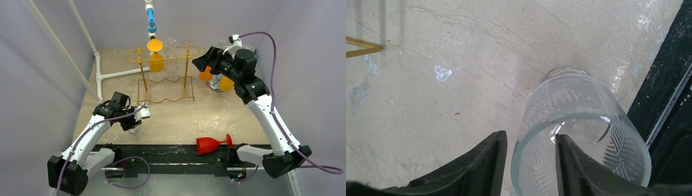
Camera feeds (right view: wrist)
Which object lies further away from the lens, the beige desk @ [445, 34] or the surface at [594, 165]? beige desk @ [445, 34]
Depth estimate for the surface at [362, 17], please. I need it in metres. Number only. 0.219
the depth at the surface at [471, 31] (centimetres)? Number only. 20.7
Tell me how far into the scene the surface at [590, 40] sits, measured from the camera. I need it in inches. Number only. 7.6
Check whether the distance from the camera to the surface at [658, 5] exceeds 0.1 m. yes
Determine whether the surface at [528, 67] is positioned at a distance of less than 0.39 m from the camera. yes
